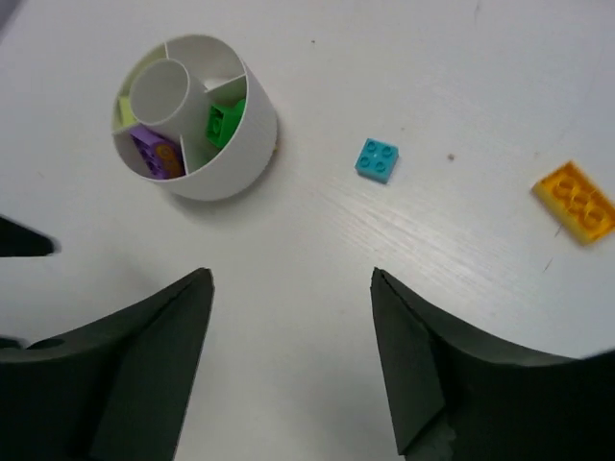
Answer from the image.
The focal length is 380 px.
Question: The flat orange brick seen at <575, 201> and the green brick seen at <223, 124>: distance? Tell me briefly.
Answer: Best guess: 30.1 cm.

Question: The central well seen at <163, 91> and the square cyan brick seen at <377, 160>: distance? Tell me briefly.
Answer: Best guess: 21.2 cm.

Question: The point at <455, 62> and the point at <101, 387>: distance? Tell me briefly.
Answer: Best guess: 40.8 cm.

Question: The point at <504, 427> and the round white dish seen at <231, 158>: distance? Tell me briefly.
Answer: Best guess: 31.0 cm.

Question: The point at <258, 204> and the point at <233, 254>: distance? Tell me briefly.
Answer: Best guess: 6.0 cm.

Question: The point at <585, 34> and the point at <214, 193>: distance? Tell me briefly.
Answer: Best guess: 37.7 cm.

